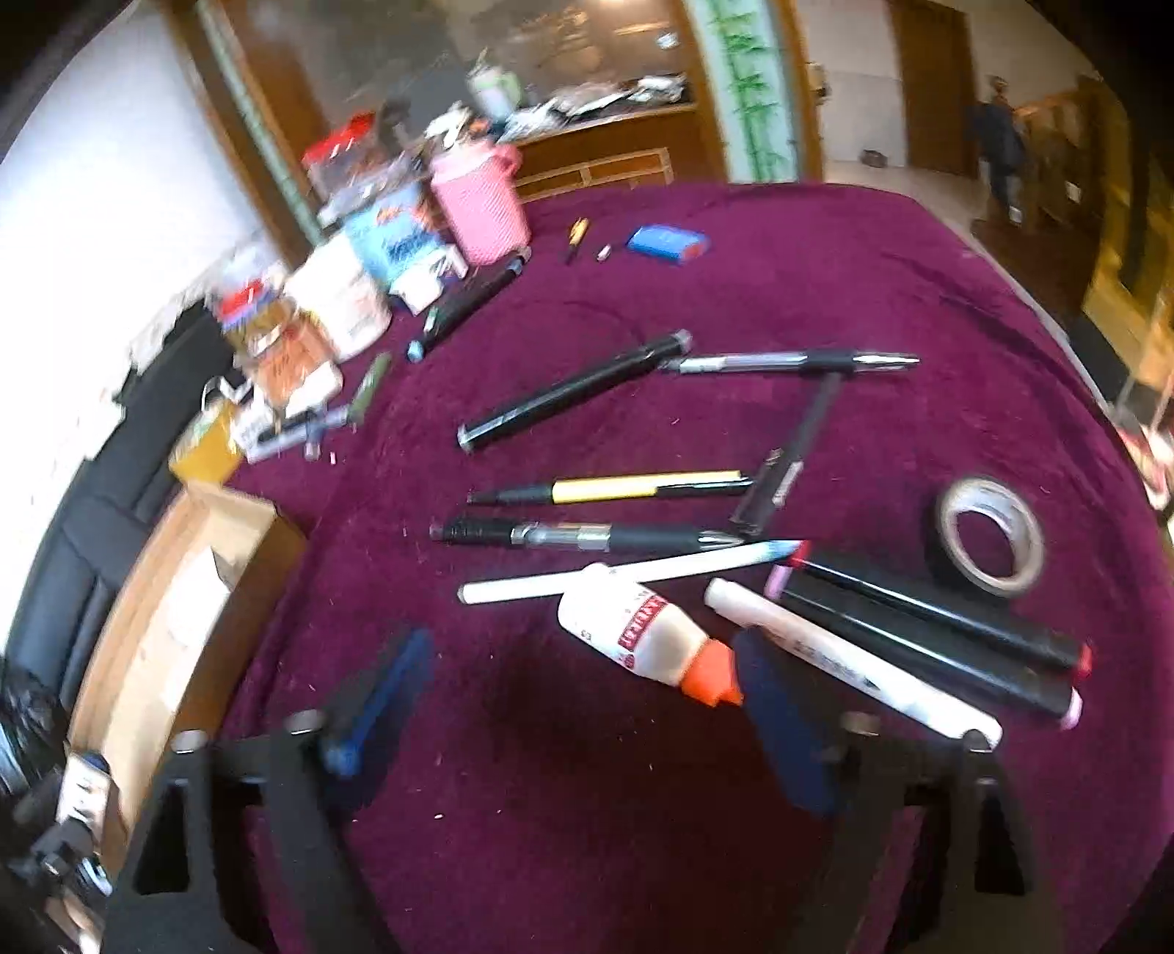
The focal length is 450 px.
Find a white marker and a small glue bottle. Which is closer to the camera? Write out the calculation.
White marker: at (931, 707), depth ~ 11.1 cm
Small glue bottle: at (609, 610), depth ~ 15.6 cm
Comparison: 11.1 < 15.6
Answer: white marker
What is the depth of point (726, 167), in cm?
87.4
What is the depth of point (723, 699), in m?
0.14
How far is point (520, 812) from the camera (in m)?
0.14
